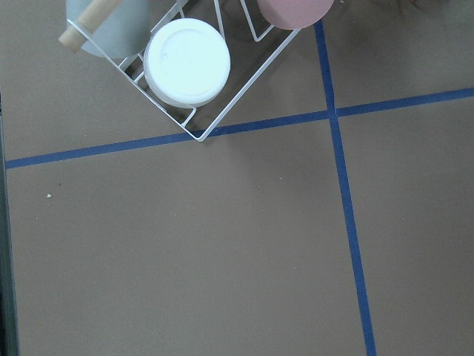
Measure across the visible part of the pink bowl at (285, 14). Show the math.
Actual span ≈ 5.8 cm
Edges: (263, 14), (324, 14)
Apparent span = 324 - 263 = 61 px
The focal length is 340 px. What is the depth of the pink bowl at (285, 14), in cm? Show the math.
Distance from the camera = focal length · actual span / apparent span = 340 · 5.8 / 61 = 32.3 cm
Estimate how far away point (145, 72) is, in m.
0.25
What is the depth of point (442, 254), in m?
0.36
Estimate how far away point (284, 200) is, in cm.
38.4
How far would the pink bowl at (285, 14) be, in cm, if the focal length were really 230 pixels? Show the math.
Distance from the camera = focal length · actual span / apparent span = 230 · 5.8 / 61 = 21.9 cm
